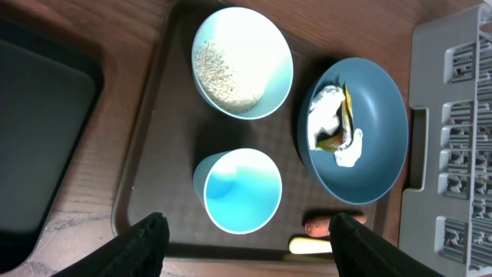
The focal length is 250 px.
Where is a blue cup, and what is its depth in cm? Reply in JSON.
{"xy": [236, 191], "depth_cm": 29.7}
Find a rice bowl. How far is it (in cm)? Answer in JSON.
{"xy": [241, 62], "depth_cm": 30.3}
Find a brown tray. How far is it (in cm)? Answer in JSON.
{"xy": [146, 154], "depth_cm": 26.6}
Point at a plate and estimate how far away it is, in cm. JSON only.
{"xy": [377, 154], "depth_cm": 40.0}
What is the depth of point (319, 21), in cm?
37.8
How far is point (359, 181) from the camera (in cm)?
38.2
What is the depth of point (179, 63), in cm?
28.3
